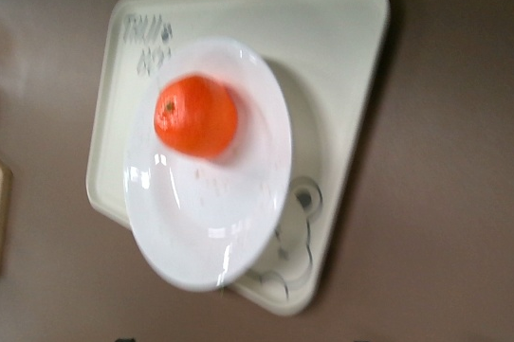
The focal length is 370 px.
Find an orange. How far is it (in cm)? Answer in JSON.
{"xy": [196, 115], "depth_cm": 29.5}
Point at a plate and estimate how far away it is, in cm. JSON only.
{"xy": [211, 225], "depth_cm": 34.9}
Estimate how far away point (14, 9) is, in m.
0.711
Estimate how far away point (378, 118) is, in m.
0.261
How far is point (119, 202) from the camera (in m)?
0.471
